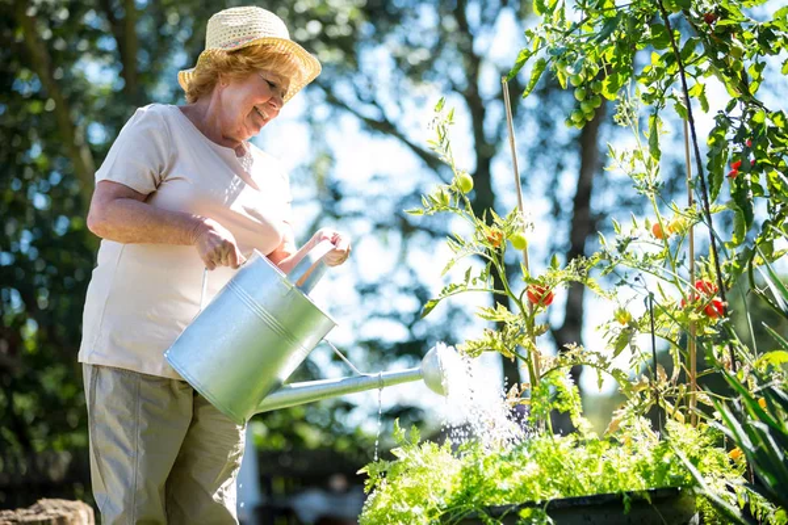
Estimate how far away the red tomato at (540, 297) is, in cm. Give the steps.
Edges: (526, 294), (554, 294)
Real size ≈ 5.6 cm
Size in pixels = 554 - 526 = 28 px
Focal length ≈ 1860 px
Distance = focal length * real size / size in pixels = 1860 * 5.6 / 28 = 372.0 cm
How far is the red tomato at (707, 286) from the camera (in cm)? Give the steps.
Edges: (695, 282), (717, 291)
Real size ≈ 4.8 cm
Size in pixels = sqrt((717 - 695)^2 + (291 - 282)^2) = 24 px
Distance = focal length * real size / size in pixels = 1860 * 4.8 / 24 = 372.0 cm
